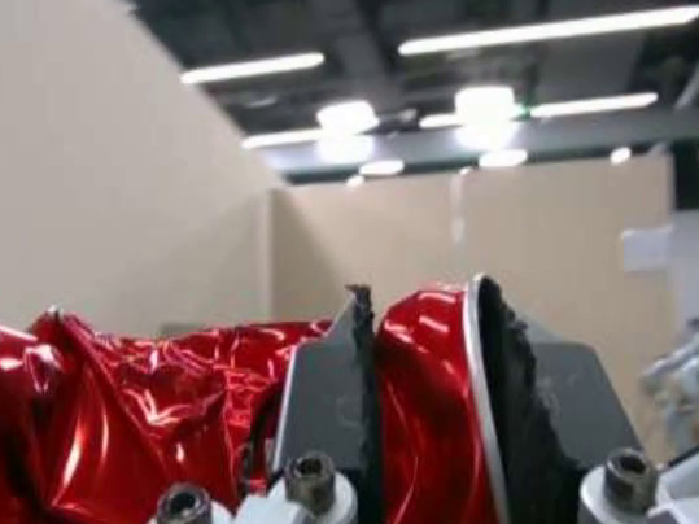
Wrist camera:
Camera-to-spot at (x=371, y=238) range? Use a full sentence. Measured from the camera, the spot at (x=371, y=238) is 3.94 meters away.
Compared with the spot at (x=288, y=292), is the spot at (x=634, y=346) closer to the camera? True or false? true
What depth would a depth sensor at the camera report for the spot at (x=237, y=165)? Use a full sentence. From where the picture was taken, the spot at (x=237, y=165) is about 3.72 meters away.
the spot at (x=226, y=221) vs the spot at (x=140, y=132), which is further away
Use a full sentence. Seen from the camera, of the spot at (x=226, y=221) and the spot at (x=140, y=132) the further one is the spot at (x=226, y=221).
